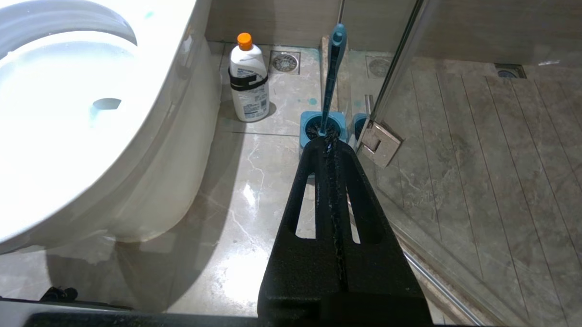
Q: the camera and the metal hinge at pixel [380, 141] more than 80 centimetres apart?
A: no
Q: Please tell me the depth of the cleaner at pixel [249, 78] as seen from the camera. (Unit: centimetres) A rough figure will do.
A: around 71 centimetres
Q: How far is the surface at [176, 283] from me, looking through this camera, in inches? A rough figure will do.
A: around 26 inches
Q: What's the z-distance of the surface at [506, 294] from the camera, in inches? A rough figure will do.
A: around 24 inches
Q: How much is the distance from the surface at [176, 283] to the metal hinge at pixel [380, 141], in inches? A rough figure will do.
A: around 20 inches
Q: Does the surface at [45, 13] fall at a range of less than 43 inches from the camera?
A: yes
